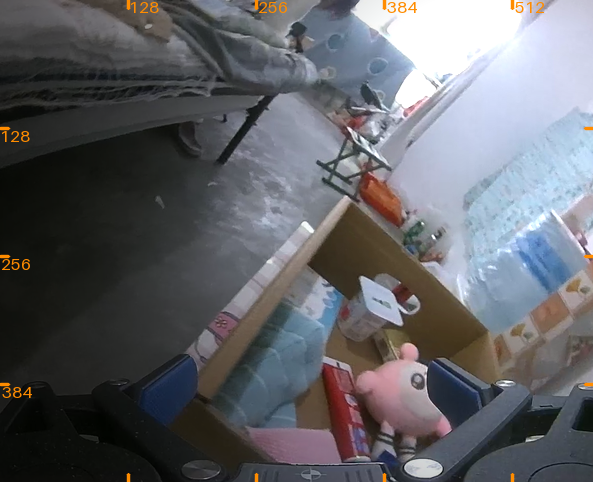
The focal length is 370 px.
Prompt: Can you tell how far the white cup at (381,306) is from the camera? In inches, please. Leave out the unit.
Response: 17.1

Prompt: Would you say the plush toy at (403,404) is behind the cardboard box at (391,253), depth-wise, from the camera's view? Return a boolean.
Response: False

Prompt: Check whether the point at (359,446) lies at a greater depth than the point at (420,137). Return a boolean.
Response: False

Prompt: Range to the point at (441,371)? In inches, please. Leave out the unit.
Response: 4.5

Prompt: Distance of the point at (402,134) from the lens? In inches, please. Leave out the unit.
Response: 98.0

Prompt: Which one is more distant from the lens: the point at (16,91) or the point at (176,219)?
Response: point at (176,219)

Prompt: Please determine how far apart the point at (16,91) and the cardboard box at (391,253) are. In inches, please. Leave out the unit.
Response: 19.3

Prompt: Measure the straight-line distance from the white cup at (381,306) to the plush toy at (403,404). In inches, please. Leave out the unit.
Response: 5.1

